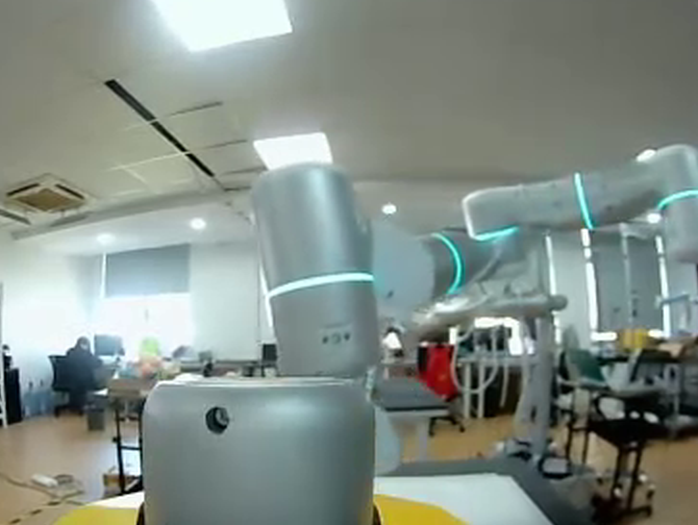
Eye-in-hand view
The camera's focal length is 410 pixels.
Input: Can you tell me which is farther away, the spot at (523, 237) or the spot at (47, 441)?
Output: spot at (47, 441)
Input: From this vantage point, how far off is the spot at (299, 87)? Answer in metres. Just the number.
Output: 2.54
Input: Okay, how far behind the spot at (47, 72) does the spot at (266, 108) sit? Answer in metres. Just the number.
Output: 1.01
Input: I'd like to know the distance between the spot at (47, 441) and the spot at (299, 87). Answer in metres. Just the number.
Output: 3.93
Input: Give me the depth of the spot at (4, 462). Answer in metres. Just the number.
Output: 2.12
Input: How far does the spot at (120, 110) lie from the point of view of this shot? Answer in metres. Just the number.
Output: 2.38
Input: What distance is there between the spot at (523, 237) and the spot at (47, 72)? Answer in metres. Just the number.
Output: 2.56
